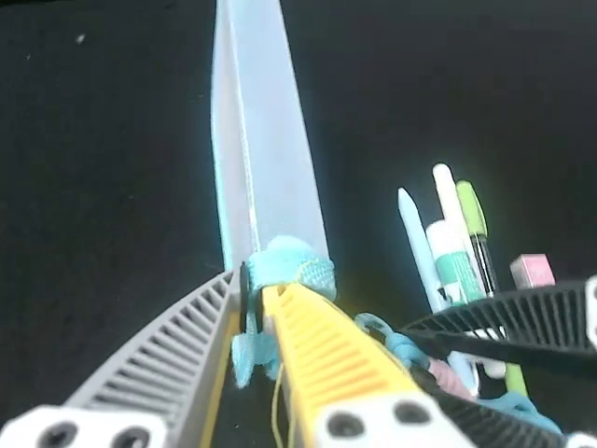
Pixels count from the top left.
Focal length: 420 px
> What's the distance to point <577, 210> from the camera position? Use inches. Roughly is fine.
13 in
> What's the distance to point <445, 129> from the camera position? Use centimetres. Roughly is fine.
37 cm
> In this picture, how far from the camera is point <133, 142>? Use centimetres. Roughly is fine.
35 cm
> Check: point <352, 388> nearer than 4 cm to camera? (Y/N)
N
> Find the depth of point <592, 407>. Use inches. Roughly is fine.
9 in
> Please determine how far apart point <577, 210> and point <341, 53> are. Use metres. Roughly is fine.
0.25 m
